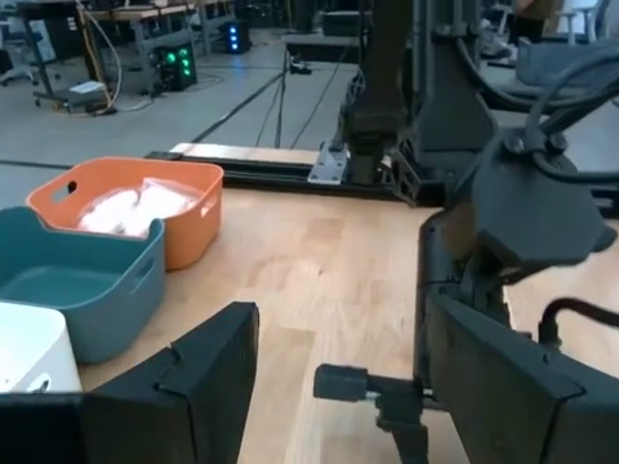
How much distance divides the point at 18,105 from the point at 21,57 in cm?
54.5

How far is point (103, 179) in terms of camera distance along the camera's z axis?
0.55 m

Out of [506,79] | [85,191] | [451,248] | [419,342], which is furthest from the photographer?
[506,79]

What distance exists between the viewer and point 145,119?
143.86 inches

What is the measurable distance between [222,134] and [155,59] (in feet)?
5.78

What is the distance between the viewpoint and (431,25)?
0.29 m

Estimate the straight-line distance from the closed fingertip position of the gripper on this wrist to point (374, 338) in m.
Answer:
0.29

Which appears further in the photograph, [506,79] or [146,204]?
[506,79]

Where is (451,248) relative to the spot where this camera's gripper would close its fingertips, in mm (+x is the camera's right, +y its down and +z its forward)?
(74, -11, 134)

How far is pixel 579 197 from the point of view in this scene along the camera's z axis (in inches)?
8.03

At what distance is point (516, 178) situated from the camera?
0.21 metres

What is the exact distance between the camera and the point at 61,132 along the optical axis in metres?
3.43

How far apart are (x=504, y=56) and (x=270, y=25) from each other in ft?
16.96

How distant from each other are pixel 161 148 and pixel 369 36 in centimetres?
282.4

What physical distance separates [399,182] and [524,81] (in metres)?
0.81

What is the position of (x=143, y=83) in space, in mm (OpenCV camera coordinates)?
(-1751, -1572, 4375)

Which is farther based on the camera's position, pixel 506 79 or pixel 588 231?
pixel 506 79

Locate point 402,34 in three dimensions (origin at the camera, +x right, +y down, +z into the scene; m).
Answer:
(0.105, -0.222, 0.471)

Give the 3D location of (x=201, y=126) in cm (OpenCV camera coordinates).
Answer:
(-89.6, -87.2, 345.9)

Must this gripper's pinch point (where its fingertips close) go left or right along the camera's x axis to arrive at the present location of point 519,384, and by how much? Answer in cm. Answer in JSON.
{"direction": "right", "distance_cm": 2.6}

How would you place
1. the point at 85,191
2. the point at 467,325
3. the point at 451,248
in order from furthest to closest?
the point at 85,191 > the point at 451,248 > the point at 467,325

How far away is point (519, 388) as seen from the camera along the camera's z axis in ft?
0.22

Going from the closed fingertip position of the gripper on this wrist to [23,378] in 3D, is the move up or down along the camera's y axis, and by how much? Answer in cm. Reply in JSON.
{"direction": "down", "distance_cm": 7.2}

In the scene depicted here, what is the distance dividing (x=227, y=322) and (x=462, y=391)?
2.00 inches

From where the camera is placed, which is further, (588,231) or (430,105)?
(430,105)

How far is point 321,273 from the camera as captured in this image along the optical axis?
1.534 feet

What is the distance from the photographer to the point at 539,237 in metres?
0.20
